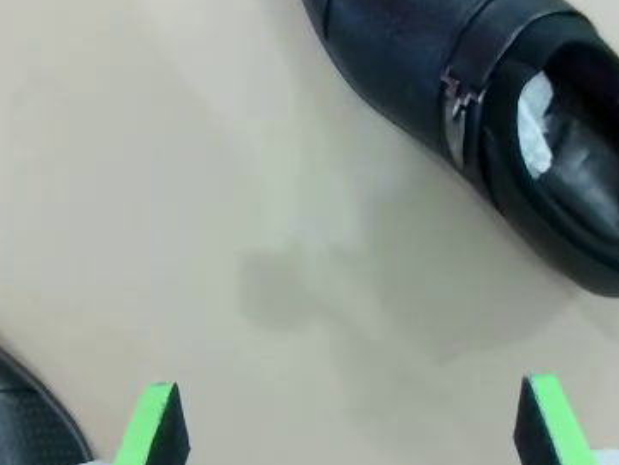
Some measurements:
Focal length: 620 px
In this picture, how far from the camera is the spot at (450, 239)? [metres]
Around 0.316m.
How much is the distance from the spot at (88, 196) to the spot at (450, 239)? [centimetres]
Around 19.2cm.
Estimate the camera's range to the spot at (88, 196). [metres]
Around 0.321m.
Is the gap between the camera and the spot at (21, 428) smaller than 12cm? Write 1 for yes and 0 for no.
0
